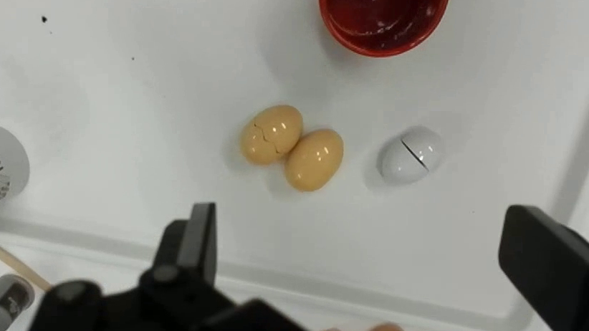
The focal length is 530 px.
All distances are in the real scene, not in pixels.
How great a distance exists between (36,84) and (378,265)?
381mm

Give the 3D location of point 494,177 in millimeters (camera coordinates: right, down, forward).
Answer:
(184, 11, 501)

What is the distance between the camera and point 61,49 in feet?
1.581

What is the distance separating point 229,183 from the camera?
514mm

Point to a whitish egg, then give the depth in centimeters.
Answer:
(411, 155), 45.8 centimeters

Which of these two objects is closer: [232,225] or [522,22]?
[522,22]

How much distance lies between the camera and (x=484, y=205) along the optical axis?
510 millimetres

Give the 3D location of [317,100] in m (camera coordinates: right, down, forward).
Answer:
(0.021, -0.060, 0.485)

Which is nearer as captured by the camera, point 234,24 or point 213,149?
point 234,24

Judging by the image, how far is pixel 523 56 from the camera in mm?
467

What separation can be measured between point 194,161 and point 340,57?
17.0cm

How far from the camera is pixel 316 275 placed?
542mm

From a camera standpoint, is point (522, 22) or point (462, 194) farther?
point (462, 194)

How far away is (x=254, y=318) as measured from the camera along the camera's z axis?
0.095 metres

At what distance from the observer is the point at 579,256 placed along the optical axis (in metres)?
0.133

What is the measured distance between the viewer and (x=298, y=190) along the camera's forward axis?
47.8 cm

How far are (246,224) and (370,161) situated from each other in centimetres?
13.7

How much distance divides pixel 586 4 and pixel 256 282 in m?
0.385
